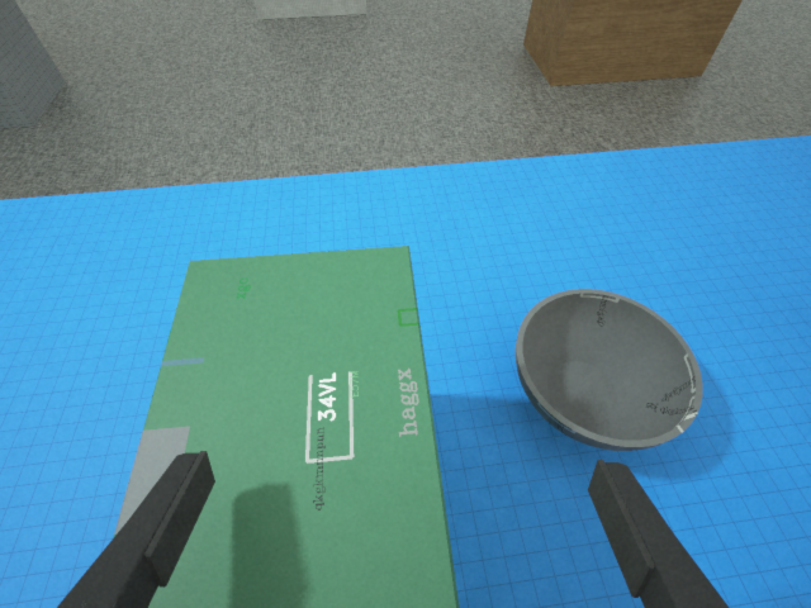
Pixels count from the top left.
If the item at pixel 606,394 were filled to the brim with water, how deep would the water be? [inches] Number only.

1.6

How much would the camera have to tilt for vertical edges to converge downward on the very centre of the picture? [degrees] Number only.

37

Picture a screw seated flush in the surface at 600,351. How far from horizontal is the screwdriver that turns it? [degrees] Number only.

44

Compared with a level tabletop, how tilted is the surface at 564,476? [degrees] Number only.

0

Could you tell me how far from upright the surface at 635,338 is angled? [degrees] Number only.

28

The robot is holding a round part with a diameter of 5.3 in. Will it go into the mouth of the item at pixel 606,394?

nope

